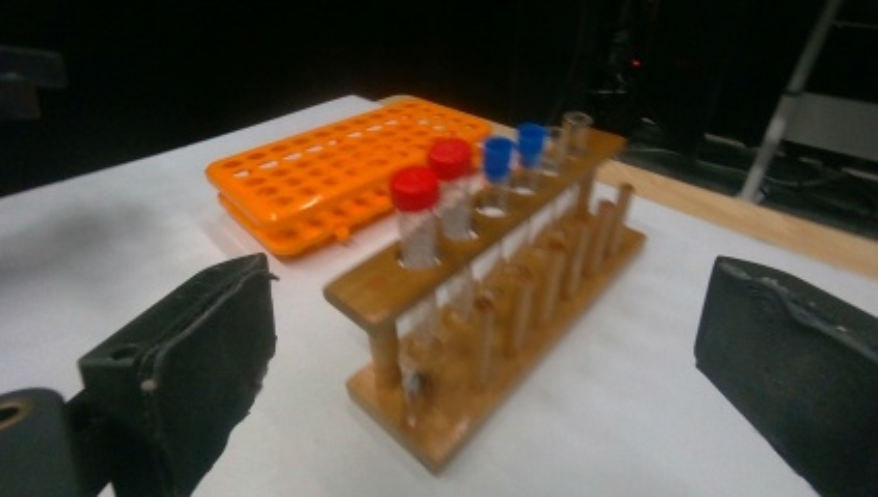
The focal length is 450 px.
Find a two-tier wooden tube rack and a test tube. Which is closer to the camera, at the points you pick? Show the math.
Two-tier wooden tube rack: pixel (431, 423), depth: about 22.2 cm
Test tube: pixel (413, 181), depth: about 18.0 cm
Compare the depths: 18.0 < 22.2
Closer to the camera: test tube
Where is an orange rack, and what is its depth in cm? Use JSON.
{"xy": [303, 185], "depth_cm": 35.3}
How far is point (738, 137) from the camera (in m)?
1.926
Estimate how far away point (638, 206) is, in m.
0.406
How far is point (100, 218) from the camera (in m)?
0.410
